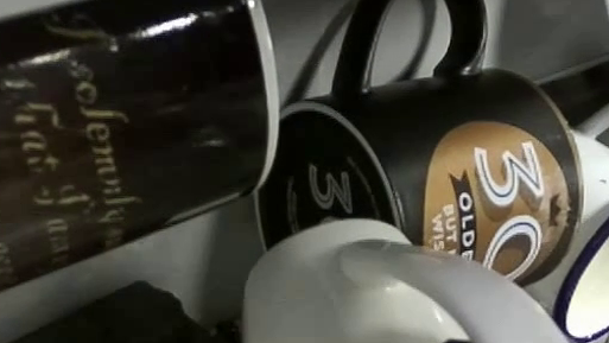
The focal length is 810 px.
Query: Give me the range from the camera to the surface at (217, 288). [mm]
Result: 338 millimetres.
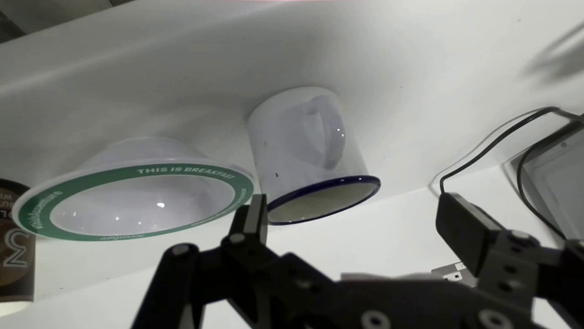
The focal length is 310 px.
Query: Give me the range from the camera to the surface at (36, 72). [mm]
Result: 164 millimetres.
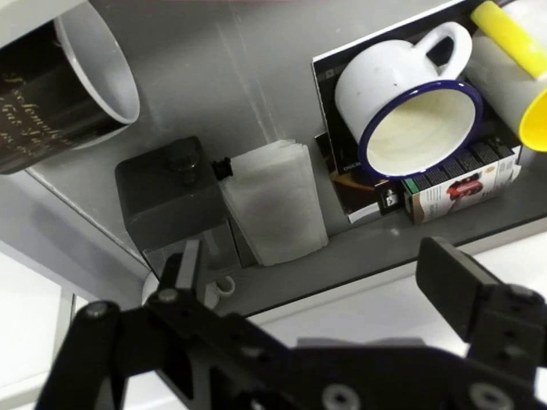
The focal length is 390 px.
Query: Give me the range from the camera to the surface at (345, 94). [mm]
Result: 333 millimetres.
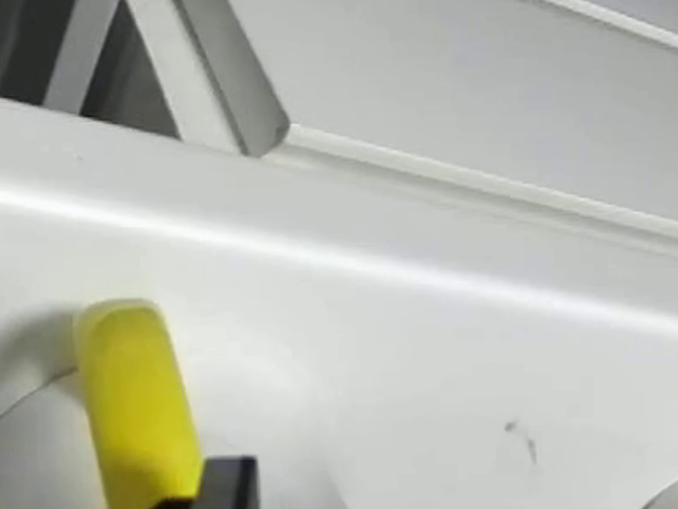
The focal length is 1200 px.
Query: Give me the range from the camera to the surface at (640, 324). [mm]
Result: 291 millimetres.
